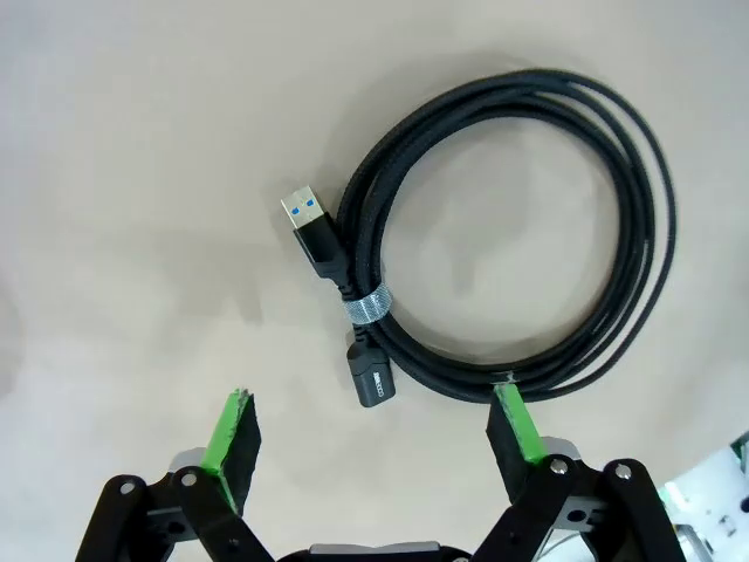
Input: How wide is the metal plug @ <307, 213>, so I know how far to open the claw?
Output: 12 millimetres.
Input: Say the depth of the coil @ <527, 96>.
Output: 136 millimetres.
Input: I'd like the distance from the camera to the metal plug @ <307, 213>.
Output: 147 millimetres.
